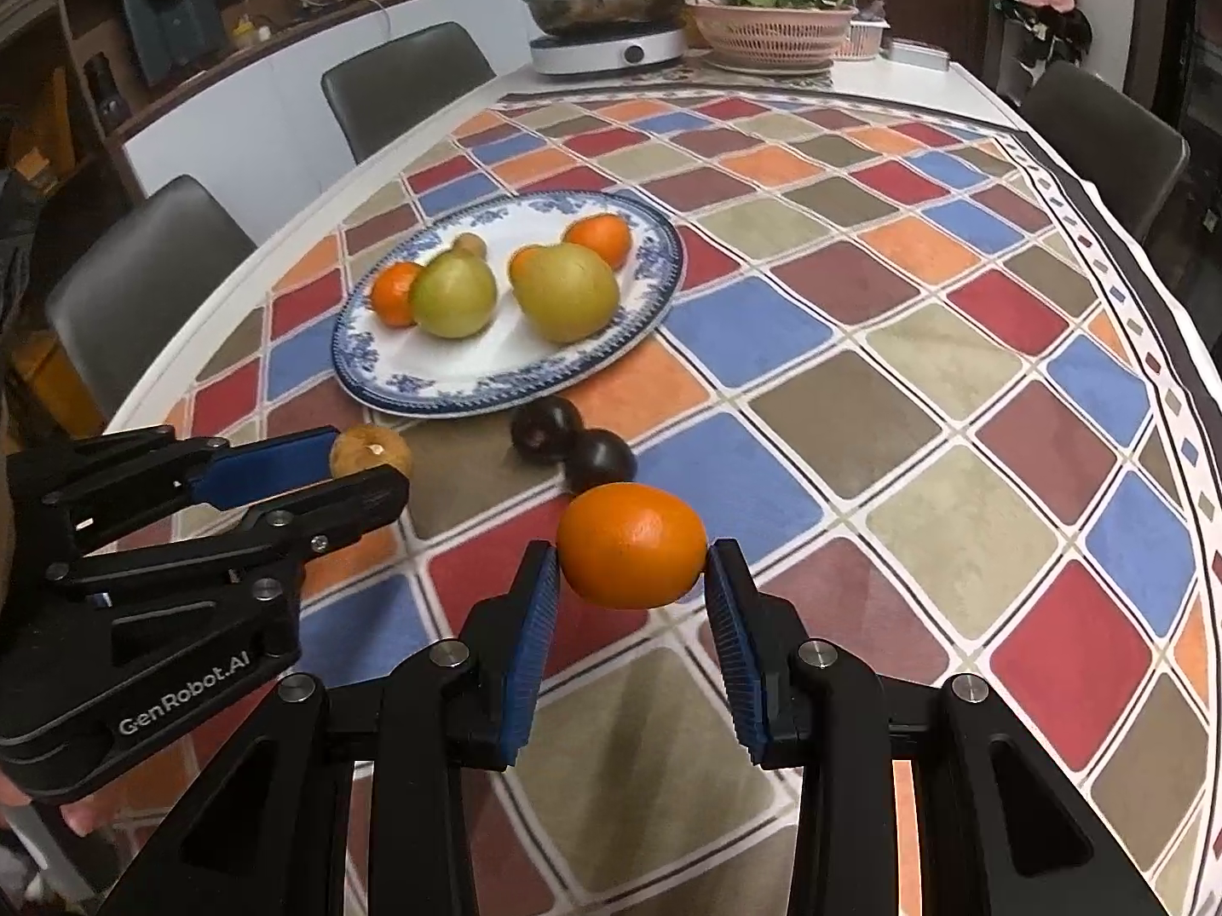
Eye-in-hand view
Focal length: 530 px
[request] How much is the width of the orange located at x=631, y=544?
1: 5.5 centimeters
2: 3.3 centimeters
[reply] 2
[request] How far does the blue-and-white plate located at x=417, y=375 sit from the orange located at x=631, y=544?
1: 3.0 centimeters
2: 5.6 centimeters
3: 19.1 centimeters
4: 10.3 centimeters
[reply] 3
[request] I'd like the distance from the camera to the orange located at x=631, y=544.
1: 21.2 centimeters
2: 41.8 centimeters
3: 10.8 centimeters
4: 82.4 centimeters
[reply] 3
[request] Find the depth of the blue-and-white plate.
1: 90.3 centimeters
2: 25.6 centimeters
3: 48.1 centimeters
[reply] 2
